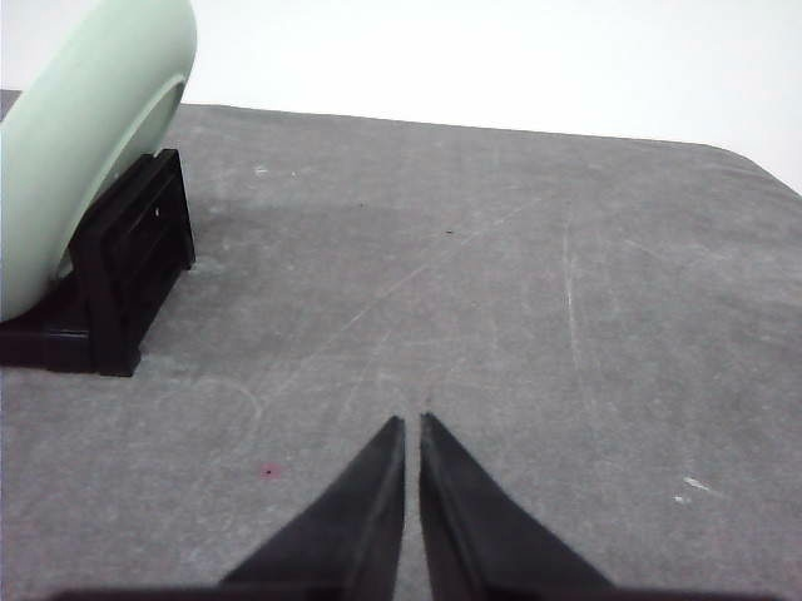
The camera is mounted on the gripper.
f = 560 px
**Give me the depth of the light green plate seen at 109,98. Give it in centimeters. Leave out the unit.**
21.7

